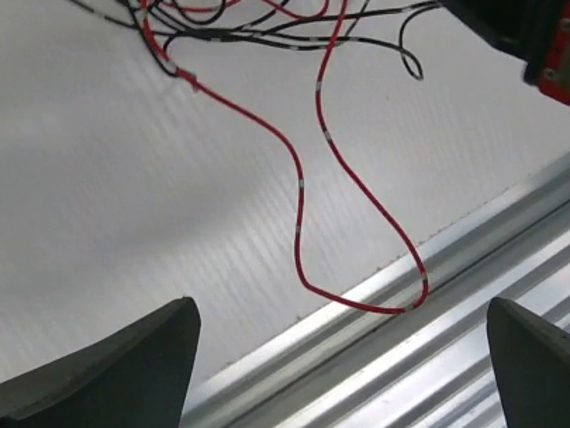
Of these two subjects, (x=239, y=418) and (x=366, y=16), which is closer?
(x=366, y=16)

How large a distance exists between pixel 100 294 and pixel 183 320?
10.5 cm

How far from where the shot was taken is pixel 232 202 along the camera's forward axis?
23.7cm

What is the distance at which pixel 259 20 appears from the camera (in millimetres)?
227

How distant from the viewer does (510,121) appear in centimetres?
27.1

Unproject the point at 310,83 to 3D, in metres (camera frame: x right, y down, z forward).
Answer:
(0.010, -0.055, 0.237)

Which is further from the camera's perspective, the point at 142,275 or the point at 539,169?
the point at 539,169

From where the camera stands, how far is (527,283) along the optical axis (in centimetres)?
29.3

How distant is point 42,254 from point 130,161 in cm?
4.9

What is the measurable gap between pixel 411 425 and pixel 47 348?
0.185m

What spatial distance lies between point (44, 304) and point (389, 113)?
0.546 ft

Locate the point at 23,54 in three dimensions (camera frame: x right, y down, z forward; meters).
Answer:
(-0.093, -0.056, 0.207)

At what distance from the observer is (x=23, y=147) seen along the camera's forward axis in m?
0.212

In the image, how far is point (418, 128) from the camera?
0.839 ft

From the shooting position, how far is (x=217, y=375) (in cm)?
25.1

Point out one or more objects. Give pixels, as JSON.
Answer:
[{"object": "aluminium rail", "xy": [479, 352]}]

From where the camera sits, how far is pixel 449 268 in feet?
0.908

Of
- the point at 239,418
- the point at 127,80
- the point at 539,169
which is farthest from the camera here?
the point at 539,169
